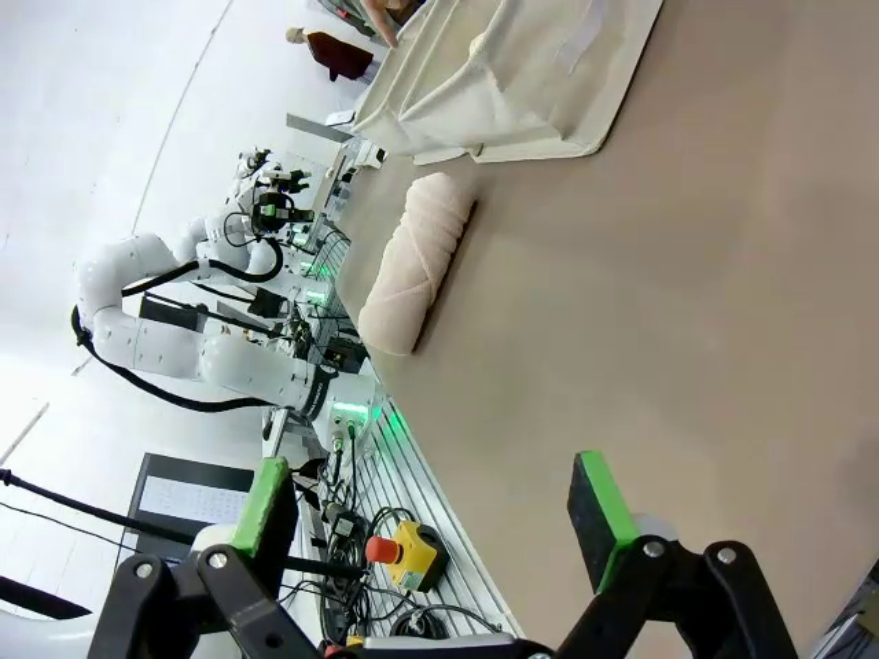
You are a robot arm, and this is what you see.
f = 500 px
Query: 4 centimetres wide hole, the beige towel at x=418, y=262 pass or not
Result: no
Query: Find the depth of the baskets at x=522, y=77. In centimetres, please. A rough figure will do. Just the number.
Result: 34
Query: What is the longest measurement of the beige towel at x=418, y=262, in centimetres? A rough figure will do. Just the number.
Result: 22
Query: Tell me the distance from the viewpoint to the beige towel at x=418, y=262. In centimetres, please. A rough figure will do. Just the number.
Result: 56
